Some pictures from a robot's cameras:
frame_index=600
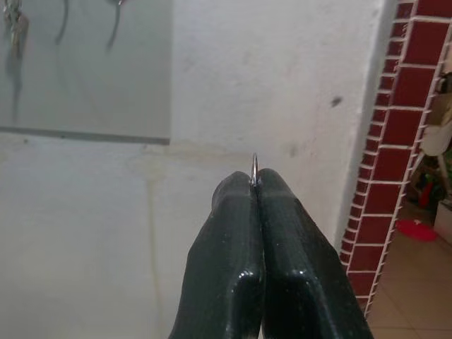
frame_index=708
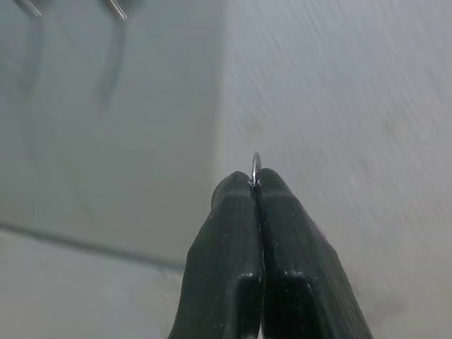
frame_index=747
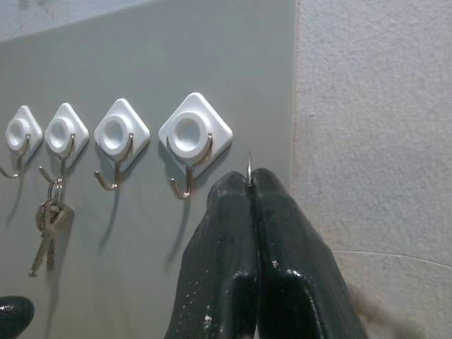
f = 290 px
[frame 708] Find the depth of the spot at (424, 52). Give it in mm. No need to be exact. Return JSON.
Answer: {"value_mm": 137}
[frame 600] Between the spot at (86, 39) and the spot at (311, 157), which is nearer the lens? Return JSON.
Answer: {"value": "spot at (86, 39)"}
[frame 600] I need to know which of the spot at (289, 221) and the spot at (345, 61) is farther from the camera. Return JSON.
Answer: {"value": "spot at (345, 61)"}
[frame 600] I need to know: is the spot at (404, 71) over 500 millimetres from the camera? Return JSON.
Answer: {"value": false}
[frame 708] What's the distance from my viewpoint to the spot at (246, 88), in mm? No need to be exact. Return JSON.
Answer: {"value_mm": 160}
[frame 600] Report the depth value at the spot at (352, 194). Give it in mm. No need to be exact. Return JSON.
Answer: {"value_mm": 420}
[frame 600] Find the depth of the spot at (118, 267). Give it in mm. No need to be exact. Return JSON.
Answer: {"value_mm": 481}
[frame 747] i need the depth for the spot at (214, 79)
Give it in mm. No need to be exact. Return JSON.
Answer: {"value_mm": 168}
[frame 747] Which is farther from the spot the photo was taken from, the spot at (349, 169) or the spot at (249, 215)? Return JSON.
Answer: {"value": "spot at (349, 169)"}
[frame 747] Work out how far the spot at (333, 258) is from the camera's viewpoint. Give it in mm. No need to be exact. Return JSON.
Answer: {"value_mm": 65}
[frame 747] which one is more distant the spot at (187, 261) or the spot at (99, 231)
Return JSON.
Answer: {"value": "spot at (99, 231)"}
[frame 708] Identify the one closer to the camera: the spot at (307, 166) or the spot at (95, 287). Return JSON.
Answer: {"value": "spot at (307, 166)"}
